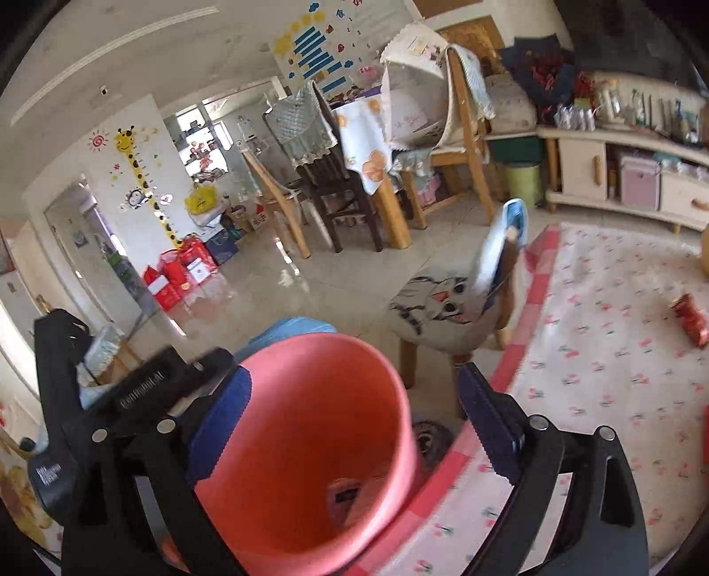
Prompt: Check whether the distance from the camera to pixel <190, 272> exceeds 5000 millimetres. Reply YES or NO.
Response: NO

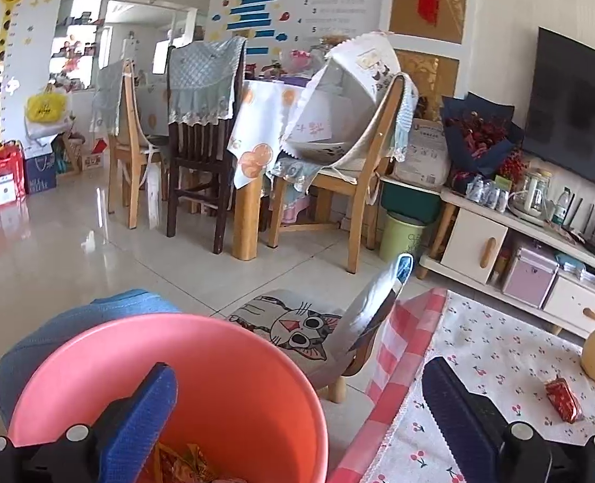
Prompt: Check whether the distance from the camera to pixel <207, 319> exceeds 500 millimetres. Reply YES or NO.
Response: NO

